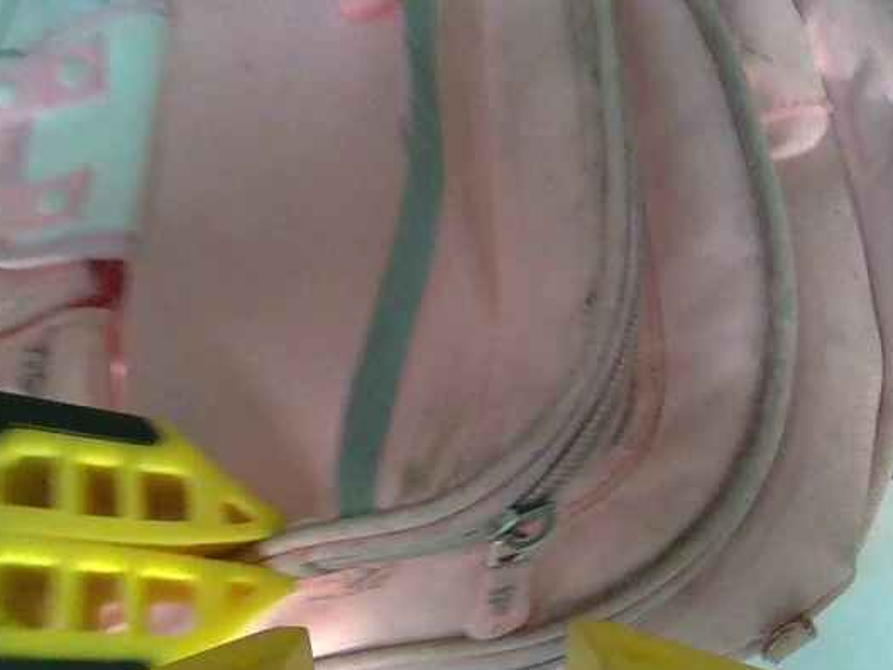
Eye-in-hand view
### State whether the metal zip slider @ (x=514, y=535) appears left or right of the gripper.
Right

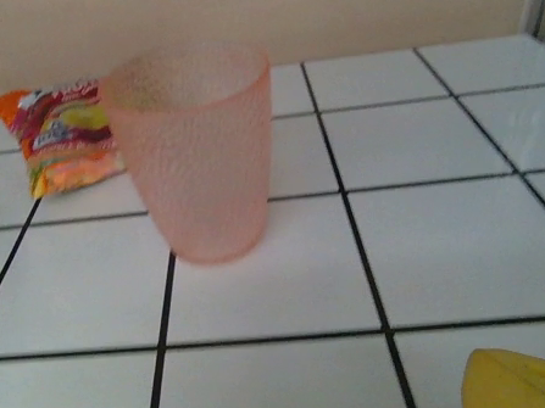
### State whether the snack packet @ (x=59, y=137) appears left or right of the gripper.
Left

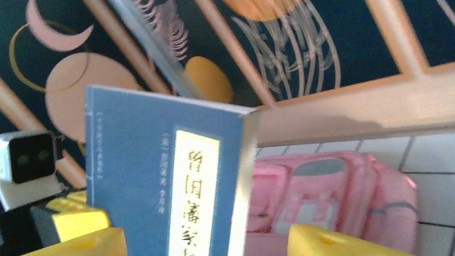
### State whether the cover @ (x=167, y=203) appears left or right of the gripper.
Left

